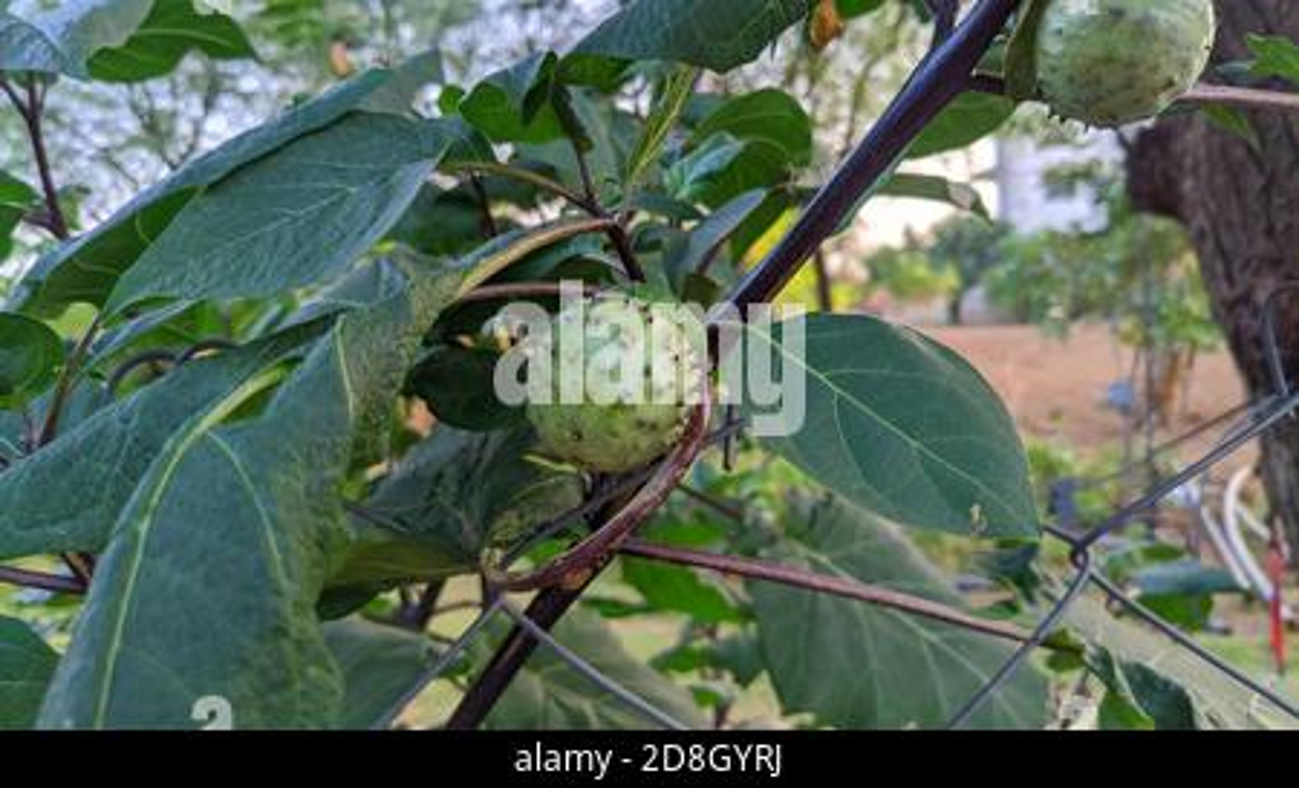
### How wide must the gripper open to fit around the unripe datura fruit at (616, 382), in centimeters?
3.7 cm.

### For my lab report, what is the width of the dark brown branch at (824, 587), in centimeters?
0.4 cm.

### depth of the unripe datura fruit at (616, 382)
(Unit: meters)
0.400 m.

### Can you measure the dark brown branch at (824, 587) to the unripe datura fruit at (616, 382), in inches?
4.2 in.

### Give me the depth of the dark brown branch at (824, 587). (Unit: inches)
18.9 in.

